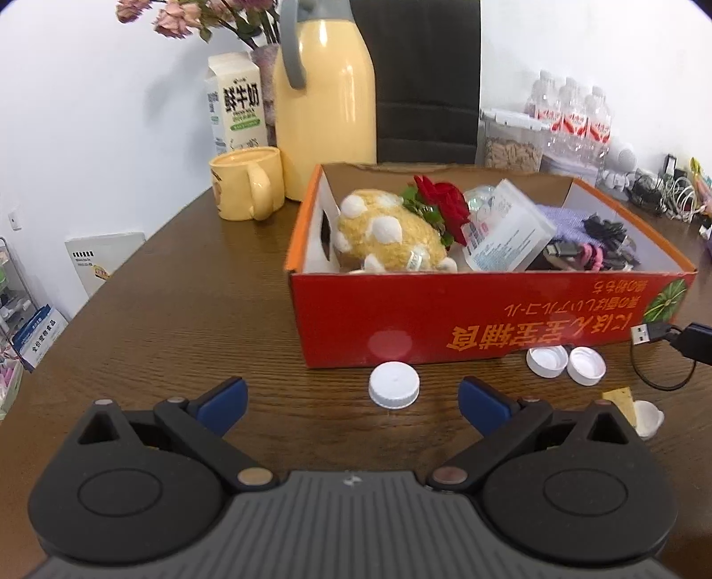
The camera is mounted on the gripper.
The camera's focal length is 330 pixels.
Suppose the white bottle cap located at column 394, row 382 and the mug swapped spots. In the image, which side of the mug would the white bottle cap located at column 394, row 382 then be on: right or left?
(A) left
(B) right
(A) left
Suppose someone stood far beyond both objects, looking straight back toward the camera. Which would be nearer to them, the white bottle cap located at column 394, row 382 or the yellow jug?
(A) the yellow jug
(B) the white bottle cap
(A) the yellow jug
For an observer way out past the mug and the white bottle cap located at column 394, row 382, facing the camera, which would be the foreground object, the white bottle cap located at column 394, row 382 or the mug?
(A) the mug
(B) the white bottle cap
(A) the mug
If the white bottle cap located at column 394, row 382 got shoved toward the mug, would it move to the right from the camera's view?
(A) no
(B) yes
(A) no
